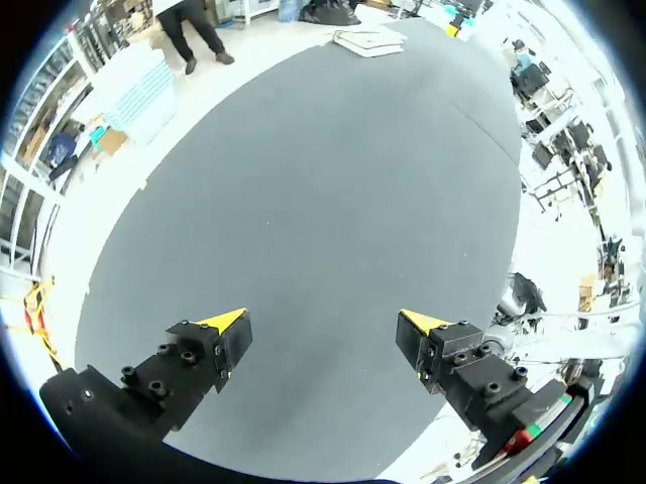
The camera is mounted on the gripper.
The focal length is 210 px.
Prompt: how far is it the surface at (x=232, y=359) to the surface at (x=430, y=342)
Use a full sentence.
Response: From the surface at (x=232, y=359) to the surface at (x=430, y=342) it is 9.1 cm.

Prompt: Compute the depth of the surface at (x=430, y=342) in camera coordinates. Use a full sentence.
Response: From where the picture was taken, the surface at (x=430, y=342) is about 7.0 cm away.

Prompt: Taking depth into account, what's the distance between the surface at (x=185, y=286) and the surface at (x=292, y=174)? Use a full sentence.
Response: The straight-line distance between the surface at (x=185, y=286) and the surface at (x=292, y=174) is 23.7 cm.

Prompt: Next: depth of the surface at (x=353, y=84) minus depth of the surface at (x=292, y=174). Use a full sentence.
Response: Relative to the surface at (x=292, y=174), the surface at (x=353, y=84) is further back by 6.7 cm.

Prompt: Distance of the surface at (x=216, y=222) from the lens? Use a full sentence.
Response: The surface at (x=216, y=222) lies at roughly 29.0 cm from the camera.

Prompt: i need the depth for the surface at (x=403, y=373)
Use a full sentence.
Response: Seen from the camera, the surface at (x=403, y=373) lies at a depth of 26.1 cm.

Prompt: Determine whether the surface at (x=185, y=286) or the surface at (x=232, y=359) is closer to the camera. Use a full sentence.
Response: Checking the surface at (x=185, y=286) against the surface at (x=232, y=359), the one with less depth is the surface at (x=232, y=359).

